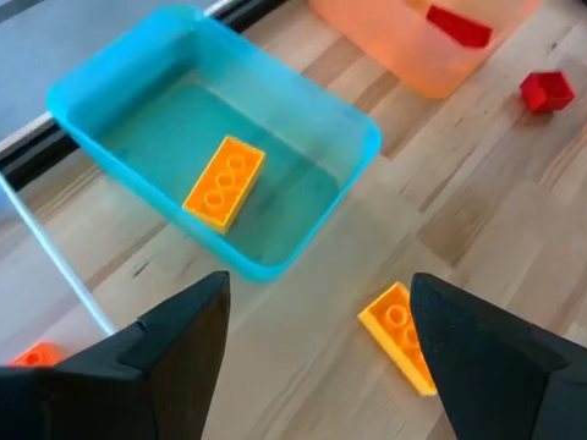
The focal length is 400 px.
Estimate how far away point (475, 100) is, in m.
0.366
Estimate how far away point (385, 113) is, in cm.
34.8
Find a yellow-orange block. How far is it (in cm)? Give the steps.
Pixel: (224, 183)
Endpoints: (204, 171), (246, 195)
Size in the image = √((246 − 204)² + (195 − 171)²) = 48 px
True size ≈ 3.4 cm
Distance from the camera = focal length × true size / size in the image = 400 × 3.4 / 48 = 28.3 cm
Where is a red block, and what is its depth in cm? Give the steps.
Pixel: (548, 93)
Endpoints: (546, 73), (549, 112)
Size in the image = √((549 − 546)² + (112 − 73)²) = 39 px
True size ≈ 3.6 cm
Distance from the camera = focal length × true size / size in the image = 400 × 3.6 / 39 = 36.9 cm
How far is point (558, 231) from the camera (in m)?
0.318
